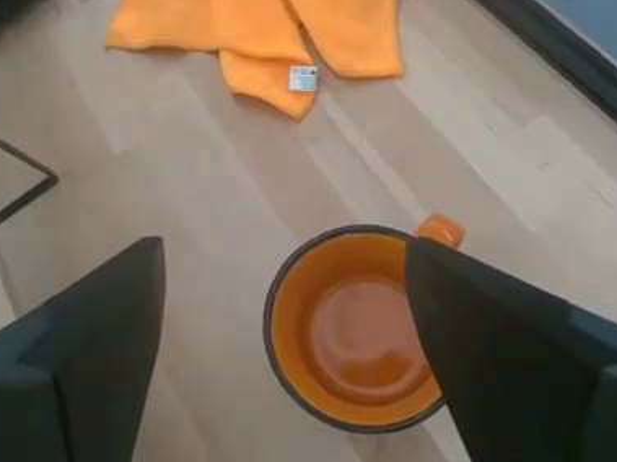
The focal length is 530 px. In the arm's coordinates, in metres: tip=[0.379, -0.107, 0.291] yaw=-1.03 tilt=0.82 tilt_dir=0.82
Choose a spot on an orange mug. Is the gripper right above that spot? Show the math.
Orange mug: at (354, 332)
Going straight down, the gripper lands at: (370, 373)
Error right in the image ≈ -0.008 m
Error up in the image ≈ 0.027 m
Image right, in the arm's axes = (cos(yaw), sin(yaw)) = (cos(-1.03), sin(-1.03)) = (0.515, -0.857)
Image up, in the arm's axes = (-sin(yaw), cos(yaw)) = (0.857, 0.515)
Move = error right × image right + error up × image up = -0.008 × (0.515, -0.857) + 0.027 × (0.857, 0.515) = (0.019, 0.021) m
Goal = tip + move = (0.379, -0.107) + (0.019, 0.021) = (0.398, -0.086) m
Distance to move = √(0.019² + 0.021²) = 0.028 m
Lined up (within 0.02 m)? 0.028 ≥ 0.02, so no
